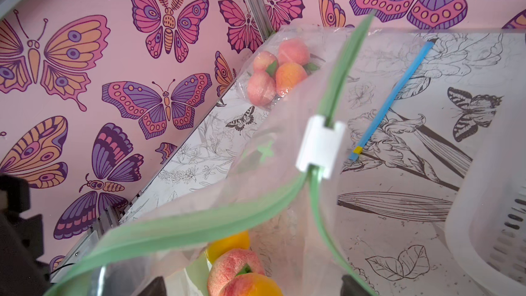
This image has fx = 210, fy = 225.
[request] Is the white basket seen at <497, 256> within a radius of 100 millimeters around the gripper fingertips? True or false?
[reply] false
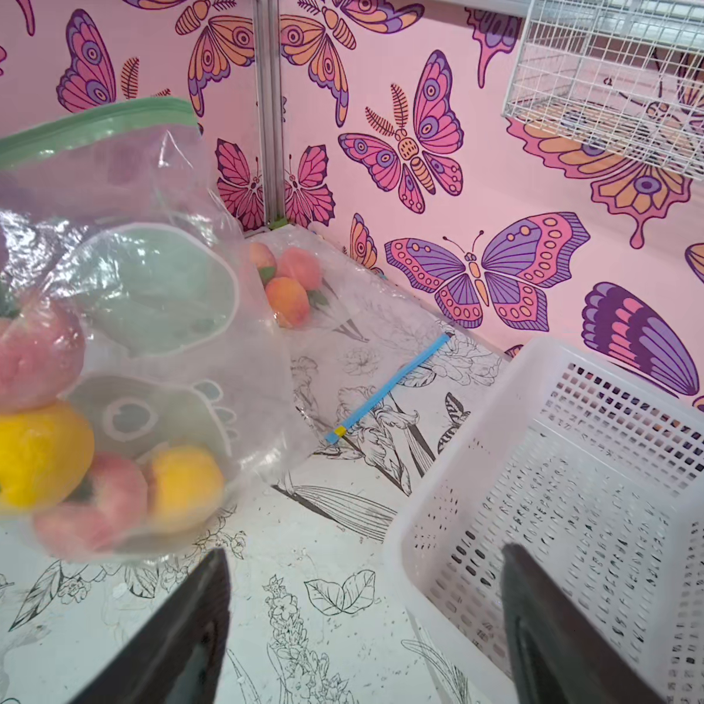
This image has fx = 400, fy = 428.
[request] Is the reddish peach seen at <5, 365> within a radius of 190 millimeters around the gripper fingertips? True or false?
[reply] false
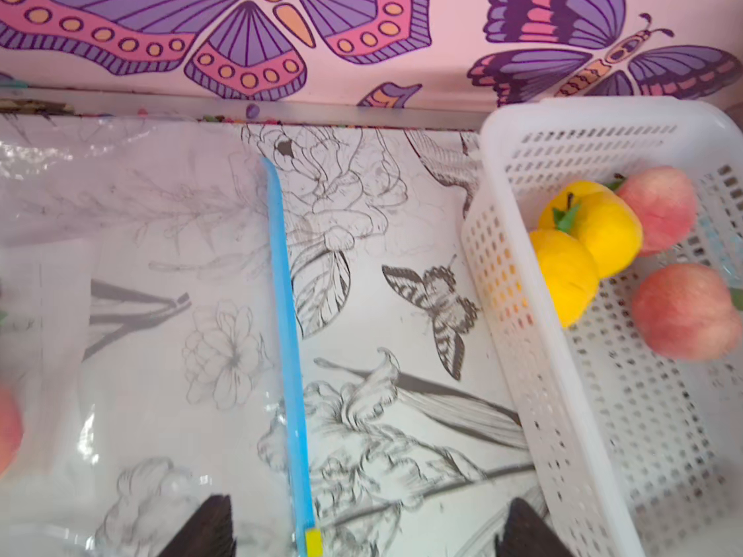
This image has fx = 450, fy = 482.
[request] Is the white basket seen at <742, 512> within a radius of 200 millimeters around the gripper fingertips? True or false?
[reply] false
